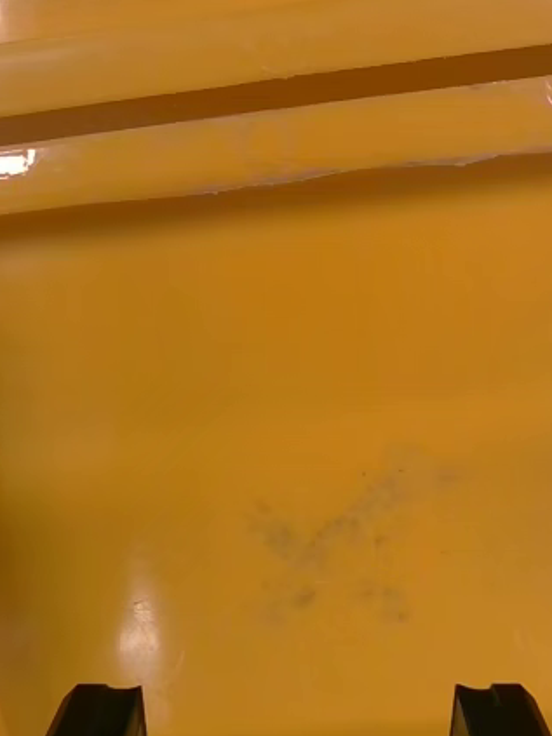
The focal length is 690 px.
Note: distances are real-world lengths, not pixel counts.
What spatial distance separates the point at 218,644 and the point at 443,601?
3.59 inches

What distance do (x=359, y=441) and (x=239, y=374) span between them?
49 mm

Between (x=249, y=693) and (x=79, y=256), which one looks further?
(x=249, y=693)

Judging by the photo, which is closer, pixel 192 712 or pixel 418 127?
pixel 418 127

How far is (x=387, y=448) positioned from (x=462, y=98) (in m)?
0.130

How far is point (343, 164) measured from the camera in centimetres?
15.5

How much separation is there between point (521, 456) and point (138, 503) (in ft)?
0.465

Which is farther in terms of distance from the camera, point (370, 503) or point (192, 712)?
point (192, 712)

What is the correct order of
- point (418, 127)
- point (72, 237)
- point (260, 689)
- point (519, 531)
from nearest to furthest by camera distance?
1. point (418, 127)
2. point (72, 237)
3. point (519, 531)
4. point (260, 689)

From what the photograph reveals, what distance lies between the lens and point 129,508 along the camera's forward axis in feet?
0.853

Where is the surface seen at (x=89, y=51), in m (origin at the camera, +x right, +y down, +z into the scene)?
(-0.042, -0.072, 0.156)

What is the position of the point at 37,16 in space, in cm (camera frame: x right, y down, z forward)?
(-7.2, -10.7, 21.0)

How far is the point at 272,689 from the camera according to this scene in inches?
11.08

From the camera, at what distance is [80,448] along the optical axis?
9.98 inches

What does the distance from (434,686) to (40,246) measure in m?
0.227

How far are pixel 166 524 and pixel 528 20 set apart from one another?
0.660 ft

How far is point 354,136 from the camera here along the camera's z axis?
6.04 inches

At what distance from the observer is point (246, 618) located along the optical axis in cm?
27.1

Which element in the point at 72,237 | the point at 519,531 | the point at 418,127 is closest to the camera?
the point at 418,127

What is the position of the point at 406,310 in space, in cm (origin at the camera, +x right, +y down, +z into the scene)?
(4.4, -1.9, 23.0)

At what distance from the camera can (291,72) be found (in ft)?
0.498

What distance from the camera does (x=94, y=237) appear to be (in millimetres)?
230

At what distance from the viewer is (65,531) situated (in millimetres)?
265
